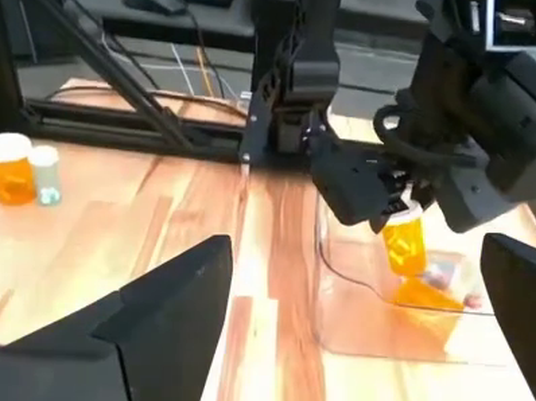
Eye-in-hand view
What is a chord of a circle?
It is a straight line segment whose two endpoints both lie on the circle.
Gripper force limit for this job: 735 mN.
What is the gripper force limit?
735 mN
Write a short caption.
A robot arm handles an orange bottle above a clear bin.
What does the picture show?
A black robot gripper holds an orange bottle with a white cap over a clear container on a wooden table, with more bottles off to the left.
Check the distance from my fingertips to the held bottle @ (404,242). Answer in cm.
Around 31.1 cm
